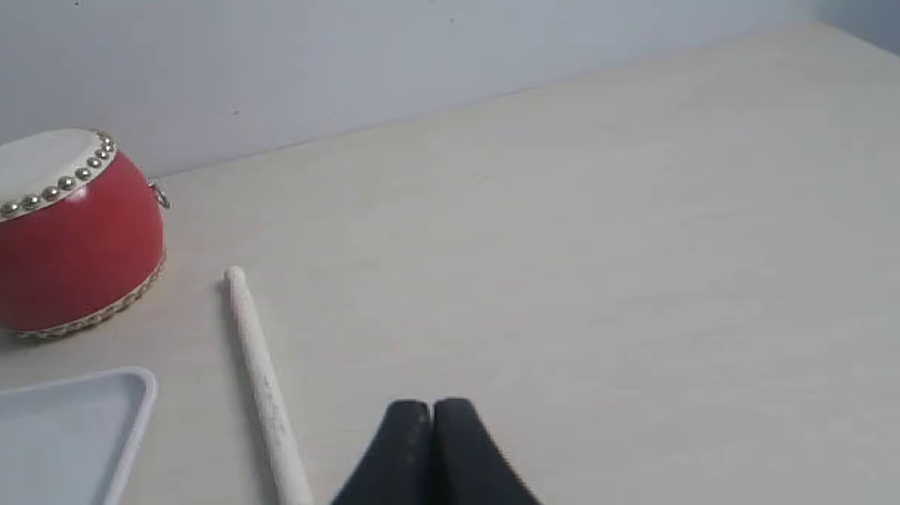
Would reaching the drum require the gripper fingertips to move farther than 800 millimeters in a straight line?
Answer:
No.
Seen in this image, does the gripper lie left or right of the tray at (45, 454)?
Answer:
Right.
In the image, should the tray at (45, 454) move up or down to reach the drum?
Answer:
Up.
